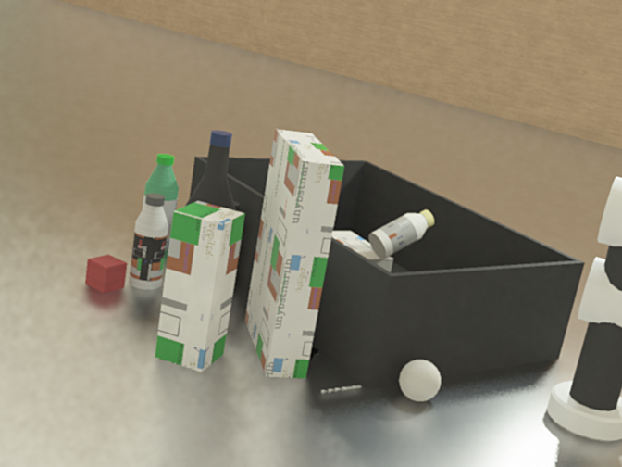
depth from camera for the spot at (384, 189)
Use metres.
About 1.83 metres from the camera.
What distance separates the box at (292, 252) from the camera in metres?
The depth is 1.19 metres.
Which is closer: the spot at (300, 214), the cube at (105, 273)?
The spot at (300, 214) is nearer.
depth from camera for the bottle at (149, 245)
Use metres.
1.45 metres, roughly.
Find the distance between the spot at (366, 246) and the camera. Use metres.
I'd say 1.61 metres.
